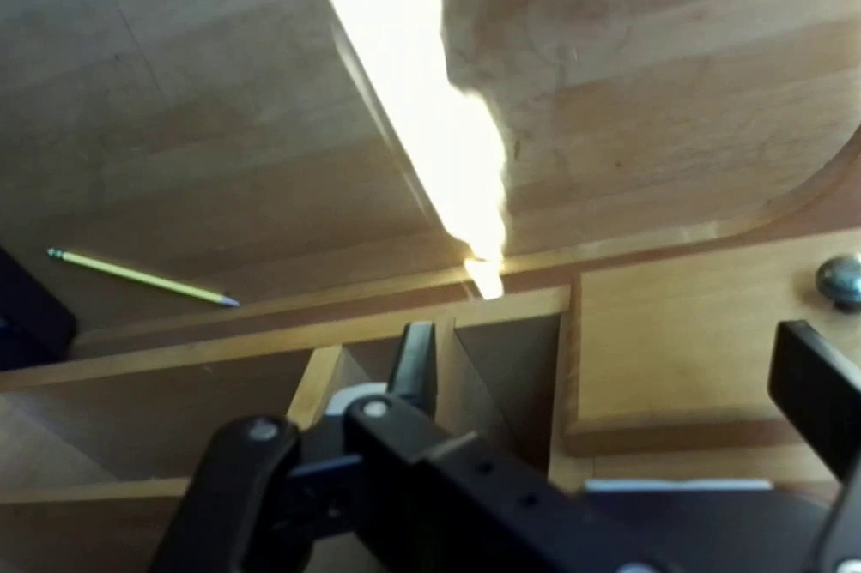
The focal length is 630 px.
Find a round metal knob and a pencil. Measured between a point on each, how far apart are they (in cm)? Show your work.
Round metal knob: pixel (851, 278), depth ≈ 23.6 cm
Pencil: pixel (145, 278), depth ≈ 57.6 cm
Offset in the image plane ≈ 45.1 cm
Depth offset = 57.6 - 23.6 = 34.0 cm
Total distance = √(offset in the image plane² + depth offset²) = √(45.1² + 34.0²) = 56.5 cm
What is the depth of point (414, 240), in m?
0.497
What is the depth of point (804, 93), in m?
0.370
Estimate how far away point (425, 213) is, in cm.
47.5
